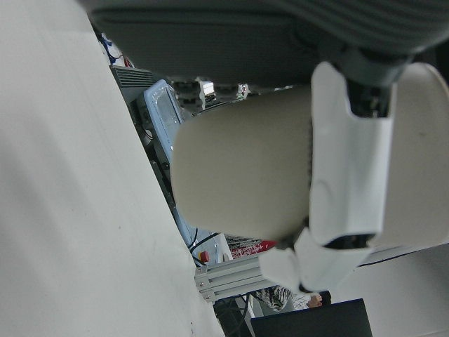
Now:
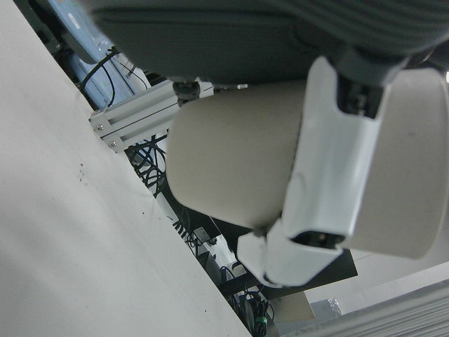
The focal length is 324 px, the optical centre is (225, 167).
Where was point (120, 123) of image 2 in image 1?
[216, 282]
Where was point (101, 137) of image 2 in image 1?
[200, 291]
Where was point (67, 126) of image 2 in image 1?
[185, 289]
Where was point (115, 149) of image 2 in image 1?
[208, 300]
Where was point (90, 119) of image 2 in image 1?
[195, 277]
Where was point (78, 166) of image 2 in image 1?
[189, 325]
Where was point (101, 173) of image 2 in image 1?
[199, 326]
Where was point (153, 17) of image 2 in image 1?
on the gripper
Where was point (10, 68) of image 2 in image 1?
[162, 253]
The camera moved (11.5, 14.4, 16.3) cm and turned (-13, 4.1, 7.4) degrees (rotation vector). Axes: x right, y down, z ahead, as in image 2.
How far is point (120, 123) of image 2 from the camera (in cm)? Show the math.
In image 1: (216, 282)
Lens distortion: small
Without the rotation = (216, 282) rotated by (13, -4.1, -7.4) degrees = (203, 206)
Parallax in x = 203 - 120 = 83 px
Pixels from centre = 203 - 225 = -22 px
Depth = (focal length * move right - pixels from centre * move ahead) / parallax = (324 * 11.5 - (-22) * 16.3) / 83 = (3726 - (-358.6)) / 83 = 4084.6 / 83 = 49.2 cm
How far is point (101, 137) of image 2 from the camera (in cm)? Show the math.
In image 1: (200, 291)
Lens distortion: small
Without the rotation = (200, 291) rotated by (13, -4.1, -7.4) degrees = (189, 216)
Parallax in x = 189 - 101 = 88 px
Pixels from centre = 189 - 225 = -36 px
Depth = (focal length * move right - pixels from centre * move ahead) / parallax = (324 * 11.5 - (-36) * 16.3) / 88 = (3726 - (-586.8)) / 88 = 4312.8 / 88 = 49.0 cm
